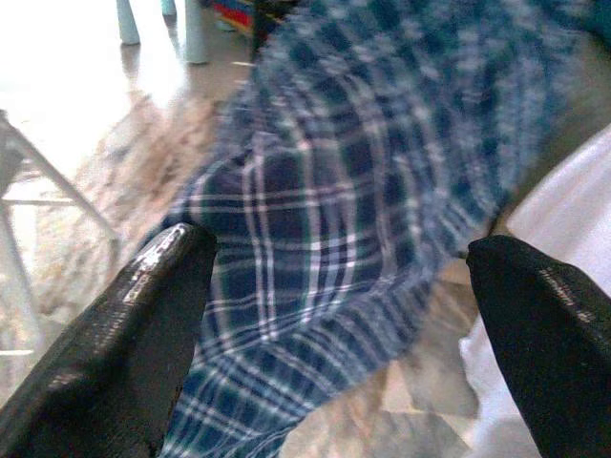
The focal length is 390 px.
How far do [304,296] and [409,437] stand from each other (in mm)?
773

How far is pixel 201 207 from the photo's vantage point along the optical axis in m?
0.108

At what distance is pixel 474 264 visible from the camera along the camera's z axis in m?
0.099

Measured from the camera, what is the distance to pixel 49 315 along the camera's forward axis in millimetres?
802

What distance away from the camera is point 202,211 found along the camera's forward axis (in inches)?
4.24

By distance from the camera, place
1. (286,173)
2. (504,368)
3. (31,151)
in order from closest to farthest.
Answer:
1. (504,368)
2. (286,173)
3. (31,151)

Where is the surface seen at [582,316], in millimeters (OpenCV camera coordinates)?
(45, 15, 63)

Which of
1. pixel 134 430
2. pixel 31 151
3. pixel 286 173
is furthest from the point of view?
pixel 31 151

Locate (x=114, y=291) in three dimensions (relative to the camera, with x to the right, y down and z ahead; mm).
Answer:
(-33, 11, 66)

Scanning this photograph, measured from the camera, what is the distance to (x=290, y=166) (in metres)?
0.118

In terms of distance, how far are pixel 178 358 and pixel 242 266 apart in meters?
0.044

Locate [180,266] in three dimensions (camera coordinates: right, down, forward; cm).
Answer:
(-2.5, 0.8, 7.8)

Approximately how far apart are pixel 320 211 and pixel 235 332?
1.96 inches

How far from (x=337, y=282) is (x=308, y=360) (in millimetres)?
47

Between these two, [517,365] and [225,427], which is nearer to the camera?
[517,365]

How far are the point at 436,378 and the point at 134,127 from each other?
103.0cm

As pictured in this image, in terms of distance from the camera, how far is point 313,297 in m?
0.137

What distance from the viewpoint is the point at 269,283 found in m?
0.125

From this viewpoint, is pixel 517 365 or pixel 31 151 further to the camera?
pixel 31 151

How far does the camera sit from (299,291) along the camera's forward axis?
0.435 ft

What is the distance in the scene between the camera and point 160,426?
0.071 m

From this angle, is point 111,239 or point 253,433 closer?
point 253,433

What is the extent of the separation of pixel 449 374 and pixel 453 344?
6.8 cm
